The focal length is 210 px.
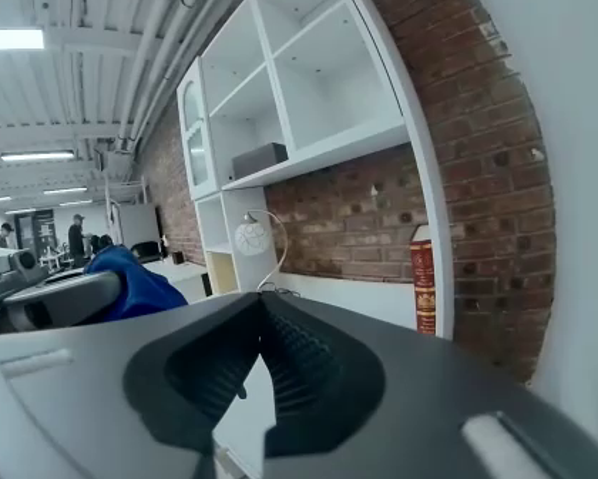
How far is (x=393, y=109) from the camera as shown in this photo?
361 millimetres

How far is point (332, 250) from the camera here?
92.4 centimetres

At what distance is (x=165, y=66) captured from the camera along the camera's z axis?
1299 millimetres

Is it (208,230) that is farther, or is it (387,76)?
(208,230)

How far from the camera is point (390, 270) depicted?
0.784 metres

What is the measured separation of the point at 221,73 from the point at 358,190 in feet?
2.780

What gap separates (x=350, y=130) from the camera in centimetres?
42.6

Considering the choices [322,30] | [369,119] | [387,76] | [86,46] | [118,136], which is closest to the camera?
[387,76]

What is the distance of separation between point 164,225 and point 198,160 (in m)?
2.153

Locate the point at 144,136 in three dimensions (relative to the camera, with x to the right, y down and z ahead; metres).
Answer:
(-2.454, -1.568, 2.616)

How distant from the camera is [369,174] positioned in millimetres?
735

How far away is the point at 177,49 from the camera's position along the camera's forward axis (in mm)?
1164

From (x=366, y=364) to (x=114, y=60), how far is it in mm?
2908

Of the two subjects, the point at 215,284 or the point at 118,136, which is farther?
the point at 118,136

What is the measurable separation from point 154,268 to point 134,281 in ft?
7.404

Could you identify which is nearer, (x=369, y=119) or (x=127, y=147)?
(x=369, y=119)

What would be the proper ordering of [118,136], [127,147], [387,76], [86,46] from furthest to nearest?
[127,147], [118,136], [86,46], [387,76]

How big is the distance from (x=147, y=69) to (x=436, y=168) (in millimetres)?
2510

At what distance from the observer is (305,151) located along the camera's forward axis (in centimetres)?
51.8

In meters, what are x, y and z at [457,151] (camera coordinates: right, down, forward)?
(0.474, -0.229, 0.539)

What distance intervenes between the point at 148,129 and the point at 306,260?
10.250ft

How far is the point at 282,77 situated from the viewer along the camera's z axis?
509 mm

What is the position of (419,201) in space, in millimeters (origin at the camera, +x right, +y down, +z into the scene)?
(387, -107, 657)
